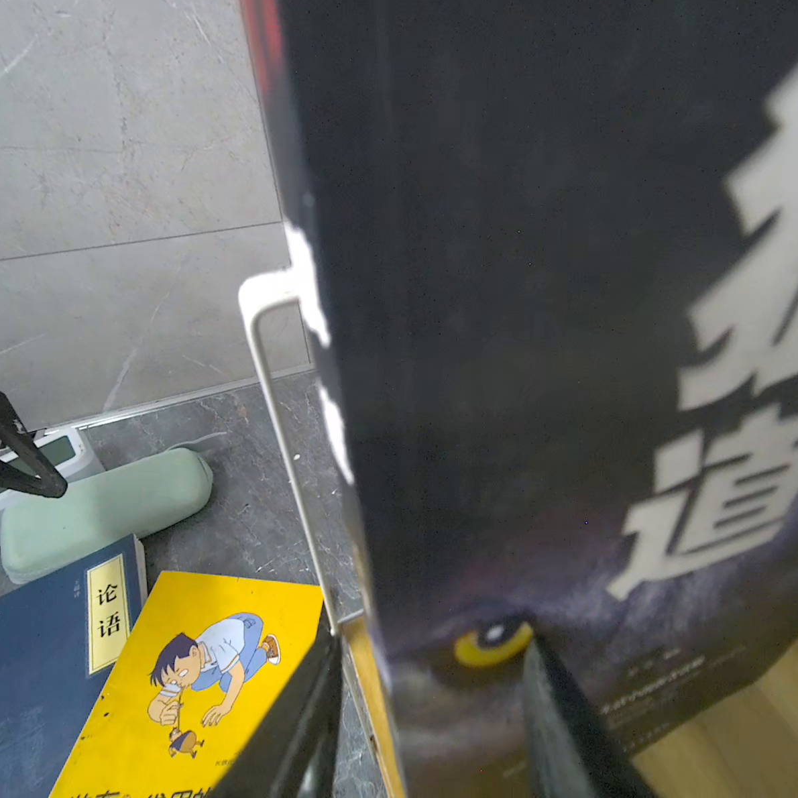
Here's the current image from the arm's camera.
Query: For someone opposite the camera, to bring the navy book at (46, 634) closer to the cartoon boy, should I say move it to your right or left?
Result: left
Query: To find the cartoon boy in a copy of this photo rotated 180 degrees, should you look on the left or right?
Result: right
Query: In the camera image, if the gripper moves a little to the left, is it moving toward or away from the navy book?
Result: toward
